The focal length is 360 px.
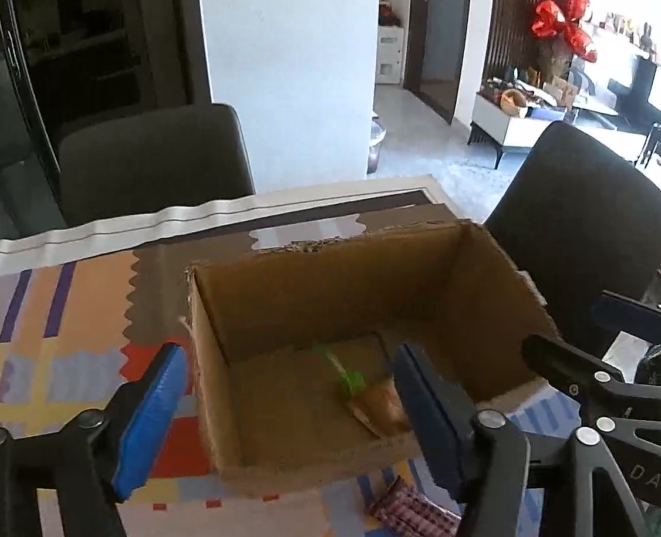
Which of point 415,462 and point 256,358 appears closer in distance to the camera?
point 415,462

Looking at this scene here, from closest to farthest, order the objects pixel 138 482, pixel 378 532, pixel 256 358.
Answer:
pixel 138 482, pixel 378 532, pixel 256 358

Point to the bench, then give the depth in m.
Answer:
(514, 129), 1.919 m

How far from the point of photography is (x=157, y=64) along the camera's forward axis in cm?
111.3

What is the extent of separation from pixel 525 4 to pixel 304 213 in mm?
2418

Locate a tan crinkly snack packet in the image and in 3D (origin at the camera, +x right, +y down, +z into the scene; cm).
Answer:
[383, 404], at (4.8, 12.0, 30.2)

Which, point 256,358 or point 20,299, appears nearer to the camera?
point 256,358

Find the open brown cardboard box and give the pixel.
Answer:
[230,366]

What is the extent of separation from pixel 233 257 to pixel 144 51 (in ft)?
4.478

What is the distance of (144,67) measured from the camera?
3.753ft

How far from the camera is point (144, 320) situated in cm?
38.1

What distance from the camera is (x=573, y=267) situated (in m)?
0.620

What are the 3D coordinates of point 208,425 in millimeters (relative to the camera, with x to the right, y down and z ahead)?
(-61, 82, 166)

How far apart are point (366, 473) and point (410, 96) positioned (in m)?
3.351

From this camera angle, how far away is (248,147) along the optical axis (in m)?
1.276

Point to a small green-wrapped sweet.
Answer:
(346, 374)

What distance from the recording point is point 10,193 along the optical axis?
3.862ft

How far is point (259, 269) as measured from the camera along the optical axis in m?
0.255

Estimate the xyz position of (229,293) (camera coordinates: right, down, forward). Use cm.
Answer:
(-7.6, 1.9, 26.5)

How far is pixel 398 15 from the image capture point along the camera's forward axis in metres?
2.812

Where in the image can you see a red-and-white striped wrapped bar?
(414, 516)

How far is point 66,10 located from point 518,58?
3.061 metres
